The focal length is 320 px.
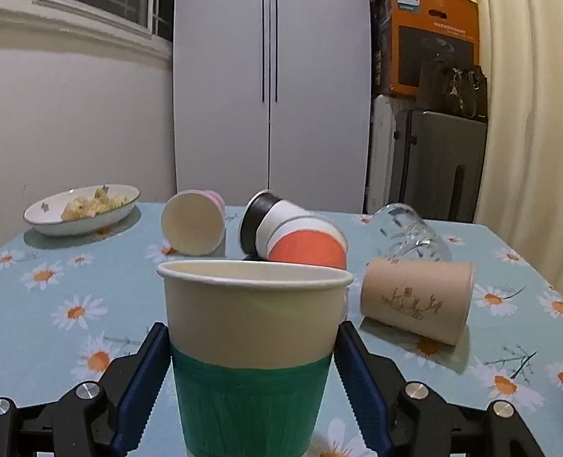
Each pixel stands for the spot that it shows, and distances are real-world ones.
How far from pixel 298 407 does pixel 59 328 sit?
0.764 feet

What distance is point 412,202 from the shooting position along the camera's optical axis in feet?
3.74

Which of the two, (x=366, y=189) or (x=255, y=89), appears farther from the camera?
(x=366, y=189)

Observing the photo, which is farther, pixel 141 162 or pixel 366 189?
pixel 366 189

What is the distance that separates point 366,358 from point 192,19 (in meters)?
1.77

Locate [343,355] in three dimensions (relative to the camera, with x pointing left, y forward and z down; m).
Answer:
(-0.022, 0.103, 0.043)

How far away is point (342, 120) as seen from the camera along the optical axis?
1.52m

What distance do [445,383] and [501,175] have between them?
1095mm

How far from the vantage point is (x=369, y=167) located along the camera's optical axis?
1611 mm

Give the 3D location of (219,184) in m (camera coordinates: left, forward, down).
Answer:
(0.328, 1.676, -0.235)

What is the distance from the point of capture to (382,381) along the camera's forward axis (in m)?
0.08

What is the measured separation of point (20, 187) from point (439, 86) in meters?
1.41

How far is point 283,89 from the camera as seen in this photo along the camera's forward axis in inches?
58.45

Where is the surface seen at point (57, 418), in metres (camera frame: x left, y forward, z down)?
(0.054, 0.054, 0.046)

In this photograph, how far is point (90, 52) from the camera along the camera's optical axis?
2.742 feet

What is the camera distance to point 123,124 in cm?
114.0

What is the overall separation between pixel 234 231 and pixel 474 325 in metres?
0.32

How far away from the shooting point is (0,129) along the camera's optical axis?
524 mm

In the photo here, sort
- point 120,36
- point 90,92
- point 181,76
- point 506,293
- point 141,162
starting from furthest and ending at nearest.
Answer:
point 181,76
point 141,162
point 120,36
point 90,92
point 506,293

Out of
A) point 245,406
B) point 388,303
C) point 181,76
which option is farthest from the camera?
point 181,76

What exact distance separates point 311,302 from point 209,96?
1.62 metres

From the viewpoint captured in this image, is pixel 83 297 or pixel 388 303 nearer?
pixel 388 303

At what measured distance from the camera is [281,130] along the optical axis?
155.8cm
